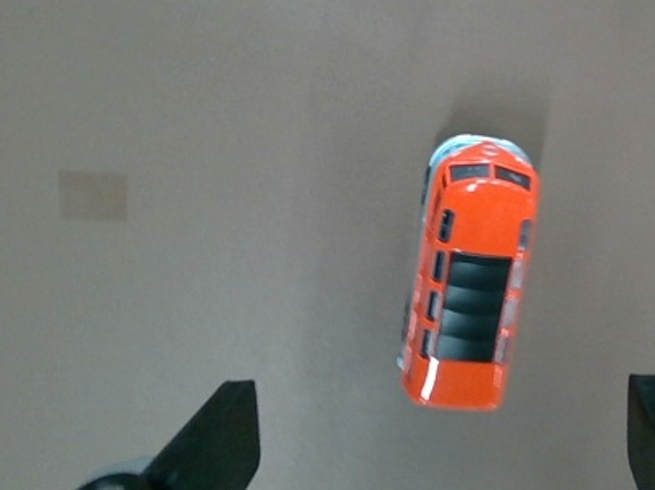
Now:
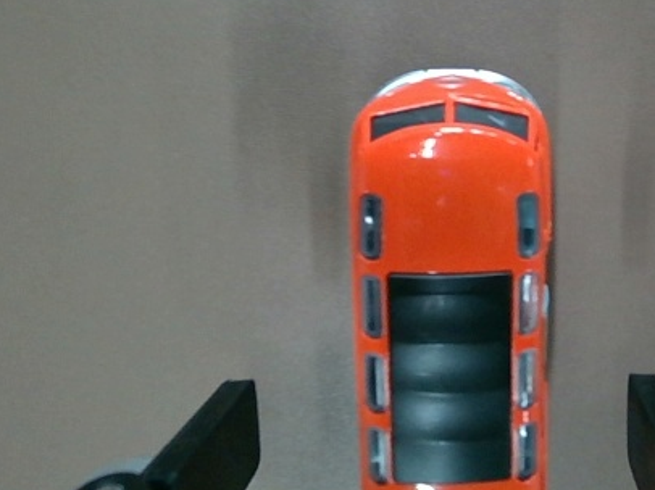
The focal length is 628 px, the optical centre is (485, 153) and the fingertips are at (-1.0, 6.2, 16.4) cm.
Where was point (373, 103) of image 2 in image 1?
[449, 157]
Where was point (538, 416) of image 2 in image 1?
[511, 332]
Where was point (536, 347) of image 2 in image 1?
[517, 296]
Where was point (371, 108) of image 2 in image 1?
[448, 160]
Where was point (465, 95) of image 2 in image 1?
[499, 161]
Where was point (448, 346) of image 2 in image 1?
[474, 290]
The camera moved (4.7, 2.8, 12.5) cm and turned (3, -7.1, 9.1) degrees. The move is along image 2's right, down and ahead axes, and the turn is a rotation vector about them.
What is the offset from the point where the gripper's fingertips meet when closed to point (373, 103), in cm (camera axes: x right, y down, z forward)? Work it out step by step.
Same point in image 1: (449, 157)
Lens distortion: small
With the camera's turn undone = (449, 157) rotated by (-3, 7.1, -9.1) degrees = (530, 189)
Disparity in x = 530 - 373 = 157 px
Pixels from centre = 530 - 485 = 45 px
Depth = (focal length · move right - pixels from centre · move ahead) / disparity = (628 · 4.7 - 45 · 12.5) / 157 = (2951.6 - 562.5) / 157 = 2389.1 / 157 = 15.2 cm
Right of the camera = (x - centre x) · depth / focal length = (373 - 485) · 15.2 / 628 = -2.7 cm
Down from the camera = (y - centre y) · depth / focal length = (103 - 153) · 15.2 / 628 = -1.2 cm
Offset = (right, down, depth) - fingertips = (-2.7, -1.2, 15.2) - (-1.0, 6.2, 16.4) = (-1.7, -7.4, -1.2) cm
Is that point where the fingertips would close? no
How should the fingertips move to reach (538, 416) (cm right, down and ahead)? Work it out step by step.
Same point in image 1: (511, 332)
Lens distortion: small
With the camera's turn undone = (511, 332) rotated by (-3, 7.1, -9.1) degrees = (622, 358)
Disparity in x = 622 - 538 = 84 px
Pixels from centre = 622 - 485 = 137 px
Depth = (focal length · move right - pixels from centre · move ahead) / disparity = (628 · 4.7 - 137 · 12.5) / 84 = (2951.6 - 1712.5) / 84 = 1239.1 / 84 = 14.8 cm
Right of the camera = (x - centre x) · depth / focal length = (538 - 485) · 14.8 / 628 = 1.2 cm
Down from the camera = (y - centre y) · depth / focal length = (416 - 153) · 14.8 / 628 = 6.2 cm
Offset = (right, down, depth) - fingertips = (1.2, 6.2, 14.8) - (-1.0, 6.2, 16.4) = (2.2, 0.0, -1.6) cm
Is that point where the fingertips would close? maybe
